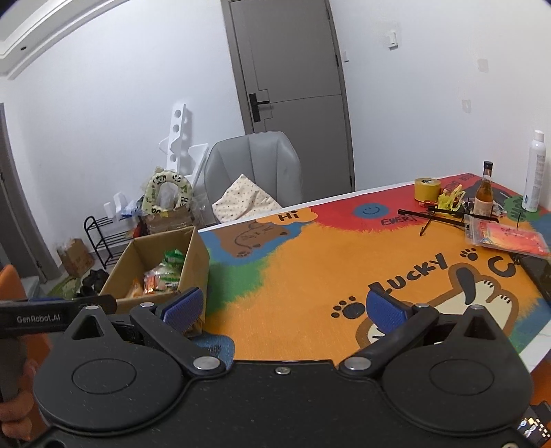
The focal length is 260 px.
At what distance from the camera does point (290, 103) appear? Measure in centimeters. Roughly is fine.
Around 192 cm
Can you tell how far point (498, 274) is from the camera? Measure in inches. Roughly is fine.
Around 14 in
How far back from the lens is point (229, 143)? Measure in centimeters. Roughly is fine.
Around 124 cm
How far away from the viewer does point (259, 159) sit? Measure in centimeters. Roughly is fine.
Around 124 cm
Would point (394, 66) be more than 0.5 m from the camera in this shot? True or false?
True
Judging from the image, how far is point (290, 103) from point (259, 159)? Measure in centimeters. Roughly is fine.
Around 96 cm
